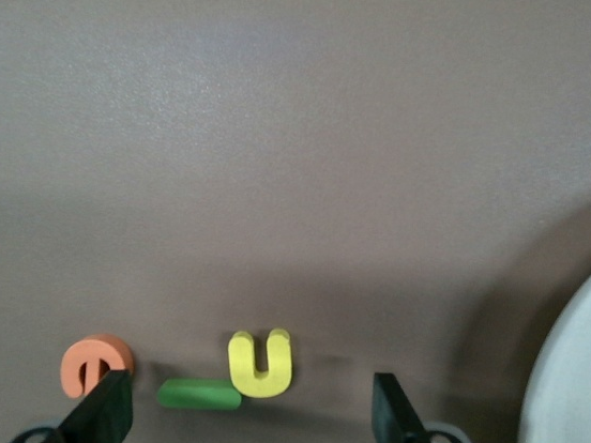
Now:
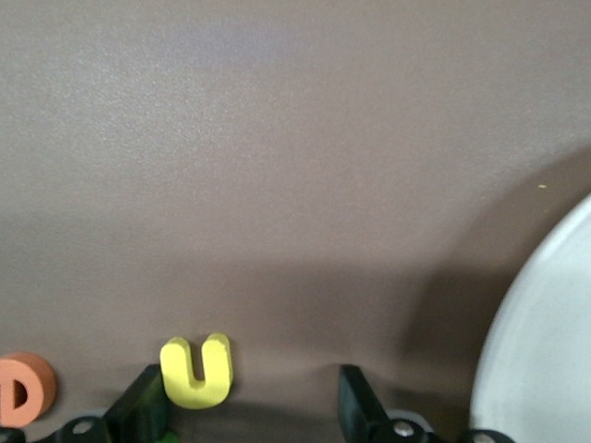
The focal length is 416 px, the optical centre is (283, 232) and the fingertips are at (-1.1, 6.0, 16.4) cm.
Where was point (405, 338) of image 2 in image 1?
[458, 348]
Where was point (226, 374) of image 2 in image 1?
[289, 367]
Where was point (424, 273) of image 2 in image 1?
[481, 288]
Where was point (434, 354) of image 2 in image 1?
[485, 365]
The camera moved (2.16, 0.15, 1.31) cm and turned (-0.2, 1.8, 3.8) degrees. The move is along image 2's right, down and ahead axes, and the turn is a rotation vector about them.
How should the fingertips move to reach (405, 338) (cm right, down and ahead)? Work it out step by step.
Match in image 1: (458, 348)
Lens distortion: small
With the camera's turn undone = (458, 348) rotated by (0.2, -1.8, -3.8) degrees = (450, 334)
Disparity in x = 450 - 405 = 45 px
Pixels from centre = 450 - 283 = 167 px
Depth = (focal length × move right - pixels from centre × move ahead) / disparity = (416 × 2.16 - 167 × 1.31) / 45 = (898.56 - 218.77) / 45 = 679.79 / 45 = 15.1 cm
Right of the camera = (x - centre x) × depth / focal length = (405 - 283) × 15.1 / 416 = 4.4 cm
Down from the camera = (y - centre y) × depth / focal length = (338 - 232) × 15.1 / 416 = 3.8 cm
From the fingertips = (right, down, depth) - fingertips = (4.4, 3.8, 15.1) - (-1.1, 6.0, 16.4) = (5.5, -2.2, -1.3) cm
Would closing now pinch that exact spot? no
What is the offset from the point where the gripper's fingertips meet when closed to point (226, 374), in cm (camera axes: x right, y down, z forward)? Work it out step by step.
Match in image 1: (289, 367)
Lens distortion: small
With the camera's turn undone = (289, 367) rotated by (0.2, -1.8, -3.8) degrees = (285, 365)
Disparity in x = 285 - 226 = 59 px
Pixels from centre = 285 - 283 = 2 px
Depth = (focal length × move right - pixels from centre × move ahead) / disparity = (416 × 2.16 - 2 × 1.31) / 59 = (898.56 - 2.62) / 59 = 895.94 / 59 = 15.2 cm
Right of the camera = (x - centre x) × depth / focal length = (226 - 283) × 15.2 / 416 = -2.1 cm
Down from the camera = (y - centre y) × depth / focal length = (374 - 232) × 15.2 / 416 = 5.2 cm
From the fingertips = (right, down, depth) - fingertips = (-2.1, 5.2, 15.2) - (-1.1, 6.0, 16.4) = (-1.0, -0.8, -1.2) cm
Would closing now pinch that exact spot? yes
